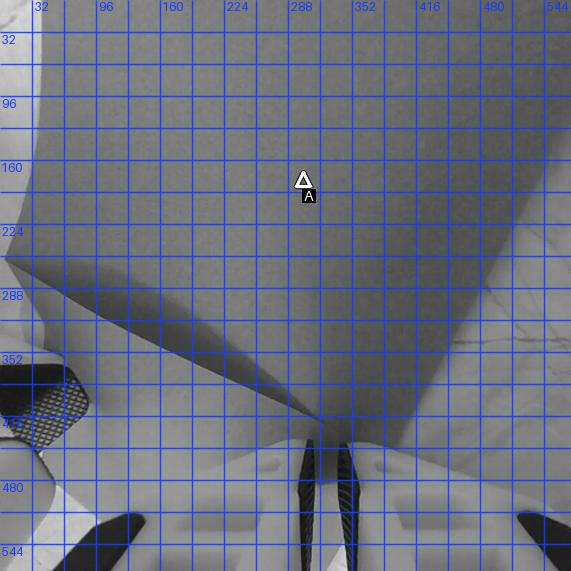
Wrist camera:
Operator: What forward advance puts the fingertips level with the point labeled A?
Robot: 0.8 cm
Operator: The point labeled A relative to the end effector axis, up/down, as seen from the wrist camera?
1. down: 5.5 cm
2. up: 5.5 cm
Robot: 2
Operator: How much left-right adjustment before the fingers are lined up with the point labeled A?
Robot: left: 0.4 cm
